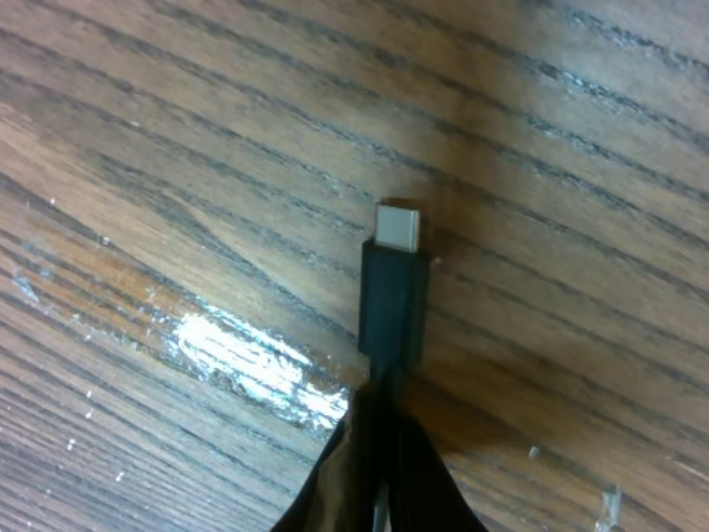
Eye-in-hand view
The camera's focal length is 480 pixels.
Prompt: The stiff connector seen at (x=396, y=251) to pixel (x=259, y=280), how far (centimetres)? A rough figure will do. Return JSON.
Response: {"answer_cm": 3}

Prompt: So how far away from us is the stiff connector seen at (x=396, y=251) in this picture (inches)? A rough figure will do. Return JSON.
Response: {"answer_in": 3}

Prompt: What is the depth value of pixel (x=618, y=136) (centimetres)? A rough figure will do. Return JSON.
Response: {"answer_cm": 7}

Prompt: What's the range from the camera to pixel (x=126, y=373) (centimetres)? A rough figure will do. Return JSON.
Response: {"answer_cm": 10}

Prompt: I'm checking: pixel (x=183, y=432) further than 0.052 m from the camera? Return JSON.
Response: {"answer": true}

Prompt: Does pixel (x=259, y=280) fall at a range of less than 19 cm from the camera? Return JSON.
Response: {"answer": true}

